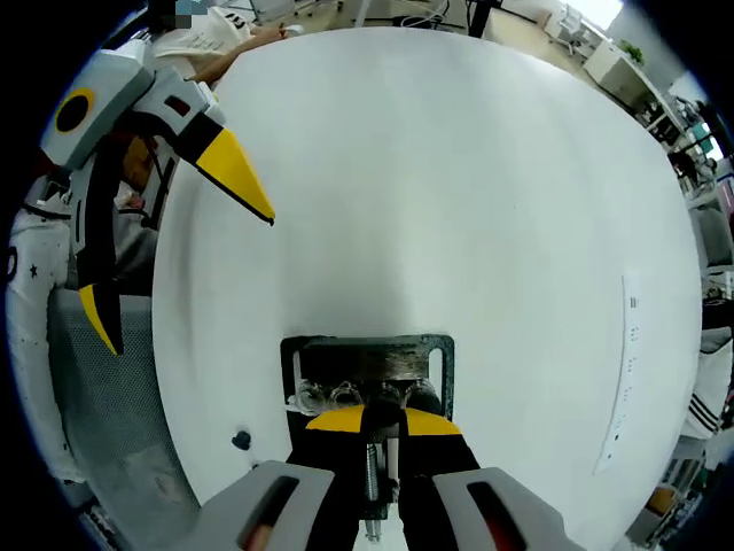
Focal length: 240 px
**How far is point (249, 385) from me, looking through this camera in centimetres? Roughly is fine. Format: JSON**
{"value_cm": 19}

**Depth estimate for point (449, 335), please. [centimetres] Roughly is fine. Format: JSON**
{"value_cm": 19}

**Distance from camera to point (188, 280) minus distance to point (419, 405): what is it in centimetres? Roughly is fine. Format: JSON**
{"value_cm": 7}

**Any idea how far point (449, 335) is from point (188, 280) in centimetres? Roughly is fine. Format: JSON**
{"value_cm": 25}

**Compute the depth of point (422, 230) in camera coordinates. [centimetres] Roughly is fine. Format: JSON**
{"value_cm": 20}

